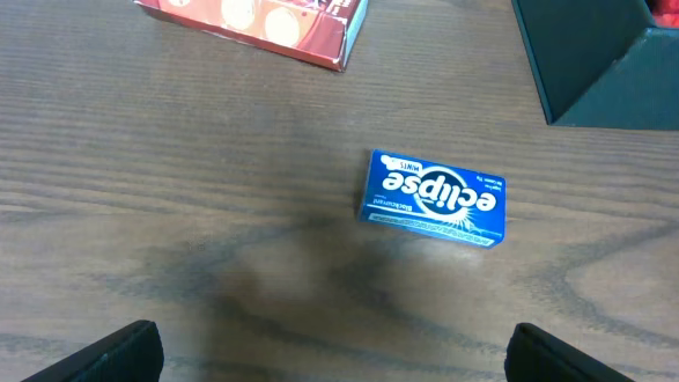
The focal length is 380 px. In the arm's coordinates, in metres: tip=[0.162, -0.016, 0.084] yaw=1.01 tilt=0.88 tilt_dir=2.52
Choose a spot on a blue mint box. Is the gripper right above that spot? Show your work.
Blue mint box: at (437, 200)
Going straight down, the gripper lands at: (313, 359)
Offset right in the image: about 0.063 m
Offset up in the image: about 0.077 m
Image right, in the arm's axes = (cos(yaw), sin(yaw)) = (cos(1.01), sin(1.01)) = (0.532, 0.847)
Image up, in the arm's axes = (-sin(yaw), cos(yaw)) = (-0.847, 0.532)
Move = offset right * image right + offset up * image up = 0.063 * (0.532, 0.847) + 0.077 * (-0.847, 0.532) = (-0.032, 0.094) m
Goal = tip + move = (0.162, -0.016) + (-0.032, 0.094) = (0.130, 0.078) m
Length of the move = sqrt((-0.032)^2 + 0.094^2) = 0.099 m
Lined up (within 0.02 m)? 0.099 >= 0.02, so no
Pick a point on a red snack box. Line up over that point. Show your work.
Red snack box: at (307, 29)
Going straight down, the gripper lands at: (313, 359)
Offset right in the image: about -0.011 m
Offset up in the image: about 0.183 m
Image right, in the arm's axes = (cos(yaw), sin(yaw)) = (cos(1.01), sin(1.01)) = (0.532, 0.847)
Image up, in the arm's axes = (-sin(yaw), cos(yaw)) = (-0.847, 0.532)
Move = offset right * image right + offset up * image up = -0.011 * (0.532, 0.847) + 0.183 * (-0.847, 0.532) = (-0.161, 0.088) m
Goal = tip + move = (0.162, -0.016) + (-0.161, 0.088) = (0.001, 0.072) m
Length of the move = sqrt((-0.161)^2 + 0.088^2) = 0.183 m
Lined up already (within 0.02 m)? 0.183 >= 0.02, so no
